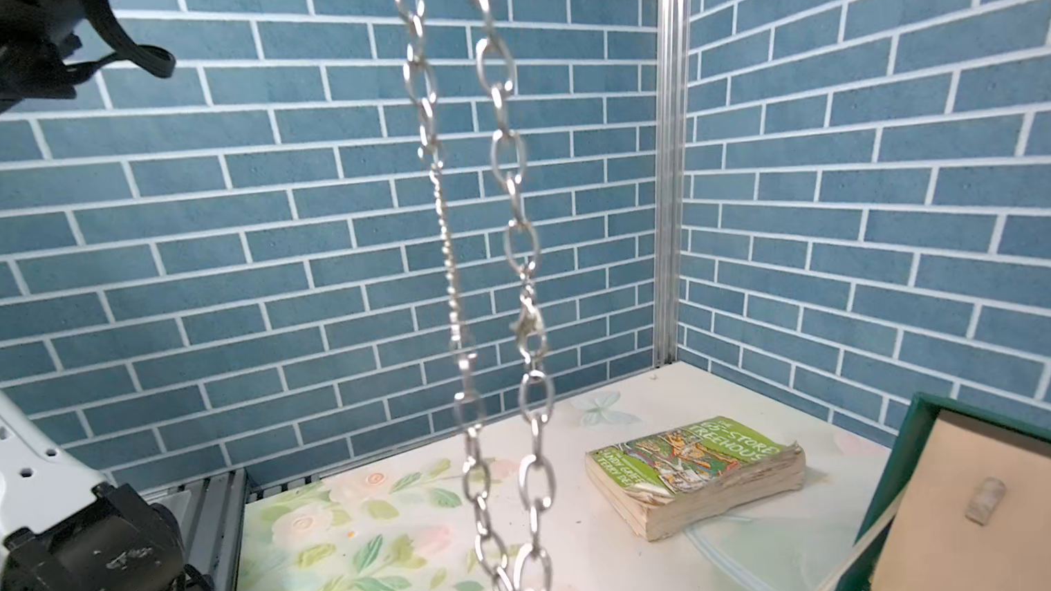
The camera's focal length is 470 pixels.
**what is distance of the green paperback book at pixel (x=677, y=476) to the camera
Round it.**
approx. 49 centimeters

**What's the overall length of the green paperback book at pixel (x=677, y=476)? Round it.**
approx. 22 centimeters

